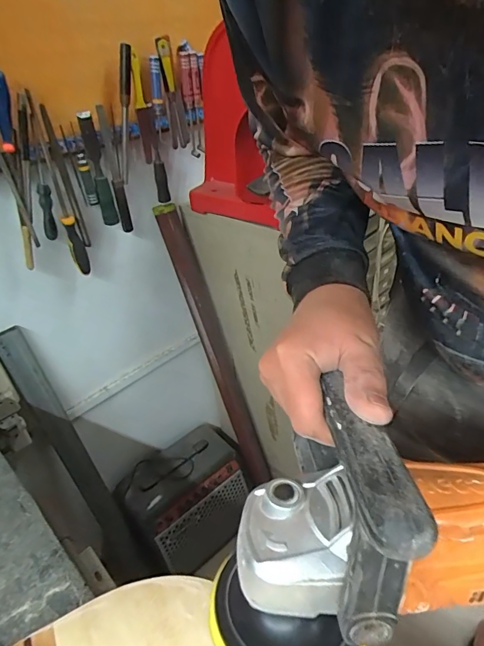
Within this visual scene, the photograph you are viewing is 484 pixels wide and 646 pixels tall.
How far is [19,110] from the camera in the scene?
0.617 metres

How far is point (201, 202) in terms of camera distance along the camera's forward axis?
82.5 centimetres

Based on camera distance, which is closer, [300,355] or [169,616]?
[300,355]

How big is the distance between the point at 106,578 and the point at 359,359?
78.0 centimetres

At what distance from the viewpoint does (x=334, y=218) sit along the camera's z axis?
0.369 metres

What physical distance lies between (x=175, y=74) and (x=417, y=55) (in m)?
0.666

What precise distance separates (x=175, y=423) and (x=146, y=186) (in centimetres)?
63.7

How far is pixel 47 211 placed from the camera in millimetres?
698

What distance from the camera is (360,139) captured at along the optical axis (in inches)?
10.26

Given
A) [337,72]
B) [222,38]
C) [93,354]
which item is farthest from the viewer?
[93,354]

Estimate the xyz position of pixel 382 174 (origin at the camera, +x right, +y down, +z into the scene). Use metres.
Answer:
(0.091, -0.096, 0.264)

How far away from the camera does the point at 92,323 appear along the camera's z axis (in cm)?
82.7

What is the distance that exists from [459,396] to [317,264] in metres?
0.265

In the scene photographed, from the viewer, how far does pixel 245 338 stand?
93.9 centimetres

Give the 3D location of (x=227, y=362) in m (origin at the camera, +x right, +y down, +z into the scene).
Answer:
(-0.035, 0.096, 0.999)

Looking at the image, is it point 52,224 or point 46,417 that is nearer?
point 52,224

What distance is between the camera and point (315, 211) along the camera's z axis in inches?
14.86

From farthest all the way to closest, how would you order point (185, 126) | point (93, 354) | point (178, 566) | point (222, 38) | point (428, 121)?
point (178, 566)
point (93, 354)
point (185, 126)
point (222, 38)
point (428, 121)

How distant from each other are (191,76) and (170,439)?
0.882 meters

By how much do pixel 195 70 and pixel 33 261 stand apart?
468mm

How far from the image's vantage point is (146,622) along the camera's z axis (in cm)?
31.7

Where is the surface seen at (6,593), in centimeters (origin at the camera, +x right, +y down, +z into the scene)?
(-21.3, 24.5, 37.0)
